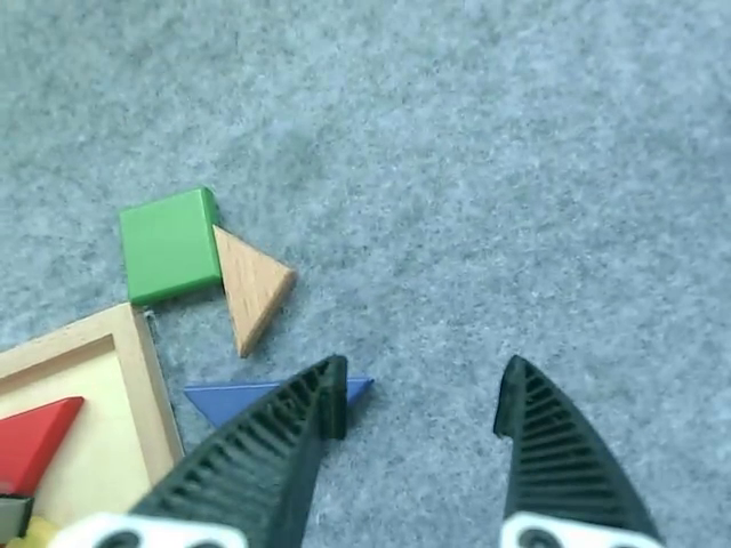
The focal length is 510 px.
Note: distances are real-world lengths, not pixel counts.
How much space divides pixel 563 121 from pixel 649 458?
112 millimetres

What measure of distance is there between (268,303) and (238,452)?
0.288 feet

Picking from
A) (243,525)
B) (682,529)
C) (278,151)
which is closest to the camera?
(243,525)

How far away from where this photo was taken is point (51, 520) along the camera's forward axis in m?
0.185

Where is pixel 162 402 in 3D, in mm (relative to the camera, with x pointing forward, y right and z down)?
(184, -77, 46)

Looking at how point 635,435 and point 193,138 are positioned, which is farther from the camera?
point 193,138

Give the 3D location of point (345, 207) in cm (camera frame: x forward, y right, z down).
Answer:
(18.7, -1.2, -2.4)

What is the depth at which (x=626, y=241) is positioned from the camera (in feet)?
0.552

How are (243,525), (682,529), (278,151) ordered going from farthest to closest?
(278,151), (682,529), (243,525)

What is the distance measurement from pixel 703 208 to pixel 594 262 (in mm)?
37

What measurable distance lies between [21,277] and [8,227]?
0.023 meters

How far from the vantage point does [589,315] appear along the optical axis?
0.167 m

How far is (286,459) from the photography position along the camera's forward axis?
0.301ft

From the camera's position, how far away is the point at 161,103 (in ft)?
0.681

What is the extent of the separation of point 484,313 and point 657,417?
0.198ft

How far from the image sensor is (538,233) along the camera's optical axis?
17.3 centimetres

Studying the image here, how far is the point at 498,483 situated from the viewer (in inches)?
6.47

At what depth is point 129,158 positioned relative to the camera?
20.6 centimetres

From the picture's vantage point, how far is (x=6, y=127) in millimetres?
219

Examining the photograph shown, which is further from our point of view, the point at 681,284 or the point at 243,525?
the point at 681,284

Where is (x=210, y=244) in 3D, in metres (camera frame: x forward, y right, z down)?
(0.183, -0.060, -0.011)

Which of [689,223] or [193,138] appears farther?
[193,138]

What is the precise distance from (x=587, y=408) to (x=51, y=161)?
0.224 metres
